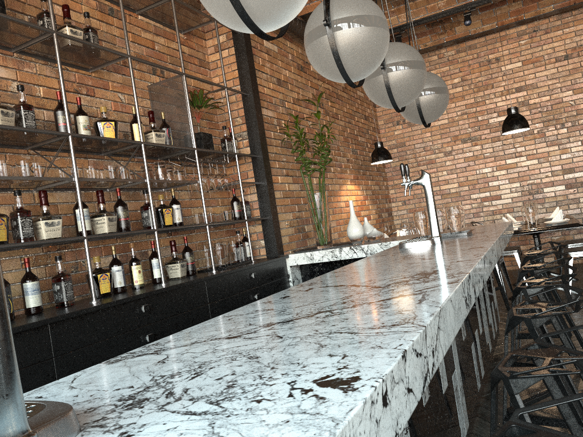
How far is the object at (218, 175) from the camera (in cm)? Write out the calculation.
Endpoints: (217, 163), (221, 189)
Actual size ≈ 21.4 cm
Size in pixels = sqrt((221 - 217)^2 + (189 - 163)^2) = 26 px
Focal length ≈ 500 px
Depth = focal length * actual size / size in pixels = 500 * 21.4 / 26 = 411.5 cm
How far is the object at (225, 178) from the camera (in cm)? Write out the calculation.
Endpoints: (224, 162), (226, 190)
Actual size ≈ 23.3 cm
Size in pixels = sqrt((226 - 224)^2 + (190 - 162)^2) = 28 px
Depth = focal length * actual size / size in pixels = 500 * 23.3 / 28 = 416.1 cm
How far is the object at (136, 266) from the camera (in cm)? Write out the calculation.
Endpoints: (131, 243), (139, 289)
Actual size ≈ 30.2 cm
Size in pixels = sqrt((139 - 131)^2 + (289 - 243)^2) = 47 px
Depth = focal length * actual size / size in pixels = 500 * 30.2 / 47 = 321.3 cm
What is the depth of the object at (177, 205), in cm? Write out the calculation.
Endpoints: (171, 188), (179, 225)
Actual size ≈ 28.2 cm
Size in pixels = sqrt((179 - 171)^2 + (225 - 188)^2) = 38 px
Depth = focal length * actual size / size in pixels = 500 * 28.2 / 38 = 371.1 cm
